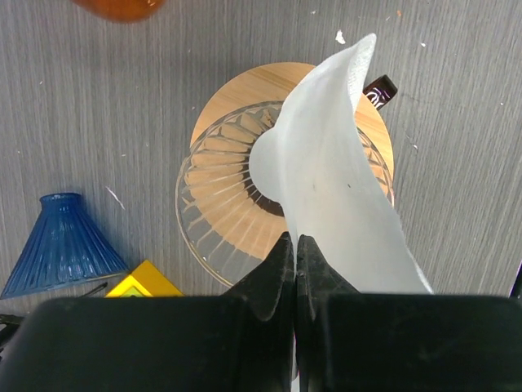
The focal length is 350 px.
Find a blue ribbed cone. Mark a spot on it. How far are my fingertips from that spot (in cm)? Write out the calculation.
Where the fingertips would meet: pixel (295, 240), depth ~ 14.9 cm
Blue ribbed cone: pixel (67, 257), depth ~ 29.1 cm
Ahead = object depth - fingertip depth = 29.1 - 14.9 = 14.2 cm
Right of the fingertips ~ -19.3 cm
Down from the fingertips ~ 3.2 cm
Total distance = sqrt(ahead**2 + right**2 + down**2) = sqrt(14.2**2 + (-19.3)**2 + 3.2**2) = 24.2 cm
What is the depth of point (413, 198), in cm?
30.4
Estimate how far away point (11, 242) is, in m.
0.35
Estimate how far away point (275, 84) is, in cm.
19.3
